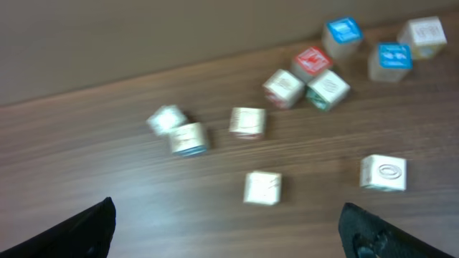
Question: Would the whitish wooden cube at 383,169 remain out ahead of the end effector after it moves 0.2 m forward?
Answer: Nope

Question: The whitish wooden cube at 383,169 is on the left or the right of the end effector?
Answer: Right

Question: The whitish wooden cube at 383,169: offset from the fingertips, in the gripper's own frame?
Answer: Right 0.151 m / down 0.059 m / forward 0.117 m

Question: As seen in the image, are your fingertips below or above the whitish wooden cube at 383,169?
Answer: Below

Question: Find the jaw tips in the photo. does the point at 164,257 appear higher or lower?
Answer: Lower

